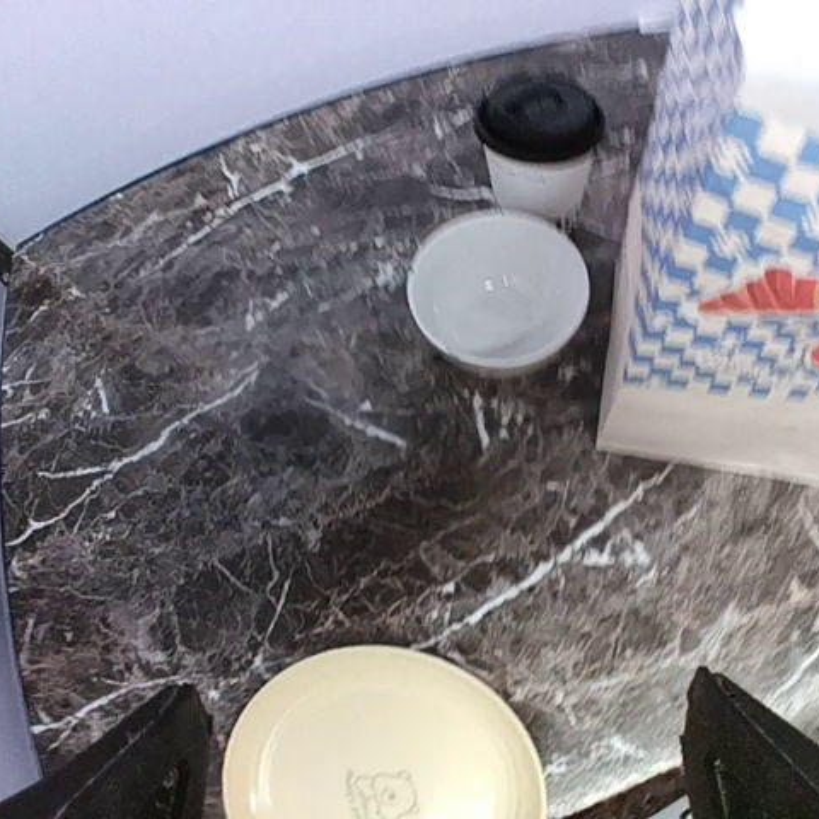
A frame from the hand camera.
**Along the approach axis only, how far from the fingertips to the lidded cup at pixel <541, 144>? Say it as you would aloud.**
thirty-two centimetres

**Gripper needs to face the lidded cup at pixel <541, 144>. What's the shift across and up/down? Say it as you would aloud.**
right: six centimetres, then up: ten centimetres

**Does the end effector need a leftward or rightward shift to align with the bowl at pixel <499, 290>?**
right

